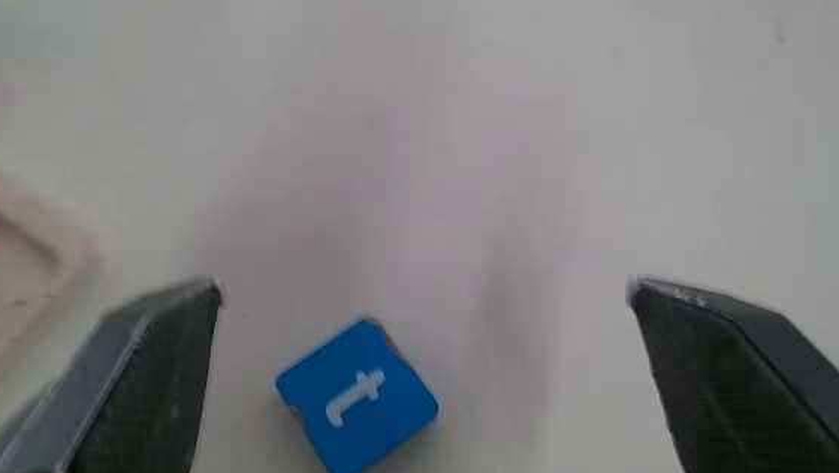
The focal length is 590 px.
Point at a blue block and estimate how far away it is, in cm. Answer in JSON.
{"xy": [361, 400], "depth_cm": 13.9}
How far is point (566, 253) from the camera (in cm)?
16.2
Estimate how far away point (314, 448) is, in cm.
13.4
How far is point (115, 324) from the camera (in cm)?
7.3
